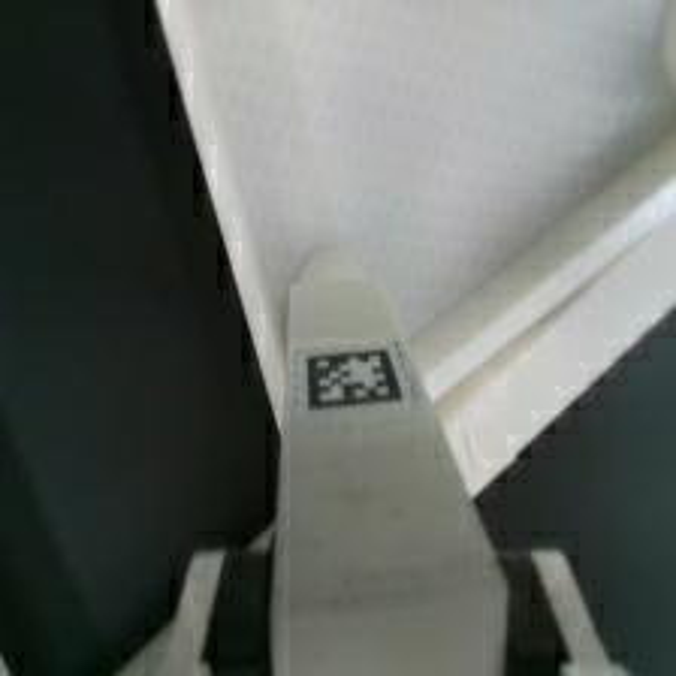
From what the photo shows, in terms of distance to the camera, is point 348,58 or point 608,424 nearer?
point 348,58

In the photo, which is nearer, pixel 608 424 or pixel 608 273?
pixel 608 273

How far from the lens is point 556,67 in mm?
191

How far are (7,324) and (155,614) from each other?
8.5cm

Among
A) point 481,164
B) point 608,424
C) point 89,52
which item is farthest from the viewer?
point 608,424

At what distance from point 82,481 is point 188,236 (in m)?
0.069

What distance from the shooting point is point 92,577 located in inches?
7.59

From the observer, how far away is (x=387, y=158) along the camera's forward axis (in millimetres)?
187

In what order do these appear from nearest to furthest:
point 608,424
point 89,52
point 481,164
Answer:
point 89,52
point 481,164
point 608,424

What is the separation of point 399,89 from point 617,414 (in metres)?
0.131

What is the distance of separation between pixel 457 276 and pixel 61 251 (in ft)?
0.499

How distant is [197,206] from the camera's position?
0.590ft

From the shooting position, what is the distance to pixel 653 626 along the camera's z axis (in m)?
0.238

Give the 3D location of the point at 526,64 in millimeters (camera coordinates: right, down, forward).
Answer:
(73, -60, 190)

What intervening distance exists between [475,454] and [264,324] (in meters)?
0.083

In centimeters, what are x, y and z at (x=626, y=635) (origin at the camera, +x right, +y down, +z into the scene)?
(14.0, 8.4, 23.6)

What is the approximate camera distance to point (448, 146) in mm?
190

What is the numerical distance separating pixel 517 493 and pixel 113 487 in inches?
6.77

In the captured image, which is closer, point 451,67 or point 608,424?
point 451,67

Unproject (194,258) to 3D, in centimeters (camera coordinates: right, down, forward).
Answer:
(-5.7, -1.6, 18.2)

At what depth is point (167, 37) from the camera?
170mm

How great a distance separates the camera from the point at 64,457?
0.608 feet

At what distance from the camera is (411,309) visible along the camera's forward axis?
0.645 feet
